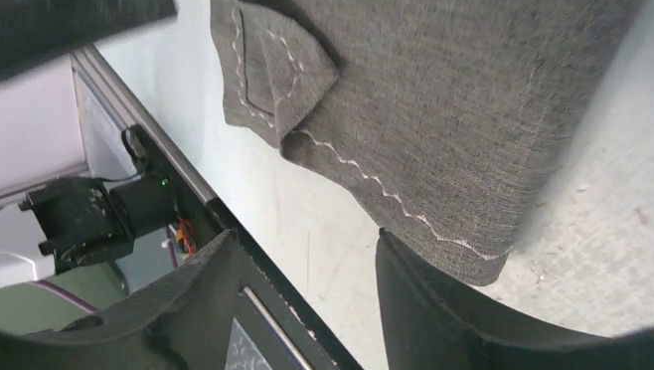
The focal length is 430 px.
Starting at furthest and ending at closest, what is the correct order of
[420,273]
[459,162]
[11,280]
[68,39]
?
[11,280] > [459,162] > [68,39] > [420,273]

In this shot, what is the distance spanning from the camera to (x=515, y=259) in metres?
0.215

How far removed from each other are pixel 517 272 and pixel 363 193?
0.092 meters

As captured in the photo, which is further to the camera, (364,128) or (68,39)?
(364,128)

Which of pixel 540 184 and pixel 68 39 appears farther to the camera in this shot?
pixel 540 184

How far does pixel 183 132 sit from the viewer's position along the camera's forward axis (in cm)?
43.9

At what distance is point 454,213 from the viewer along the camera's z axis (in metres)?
0.200

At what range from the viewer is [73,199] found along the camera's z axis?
40.2cm

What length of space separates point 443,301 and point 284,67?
219 millimetres

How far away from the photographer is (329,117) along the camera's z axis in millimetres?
268

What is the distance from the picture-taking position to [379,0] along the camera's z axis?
21.6 cm

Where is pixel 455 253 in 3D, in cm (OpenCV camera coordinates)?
(6.0, 3.2, 20.2)

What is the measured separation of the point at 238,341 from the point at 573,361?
20.83 inches

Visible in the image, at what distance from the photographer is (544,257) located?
0.204 metres

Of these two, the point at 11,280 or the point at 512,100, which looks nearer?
the point at 512,100

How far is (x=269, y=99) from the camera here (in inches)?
11.93

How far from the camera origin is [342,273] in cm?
32.5

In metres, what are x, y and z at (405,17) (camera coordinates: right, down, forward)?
(0.038, -0.081, 0.209)

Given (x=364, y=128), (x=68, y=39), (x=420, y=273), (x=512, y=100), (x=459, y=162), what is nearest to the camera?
(x=420, y=273)

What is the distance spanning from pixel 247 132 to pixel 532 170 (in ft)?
0.769

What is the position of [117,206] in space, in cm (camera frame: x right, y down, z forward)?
(-22.0, 2.3, 44.1)

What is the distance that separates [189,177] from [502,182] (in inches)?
13.81
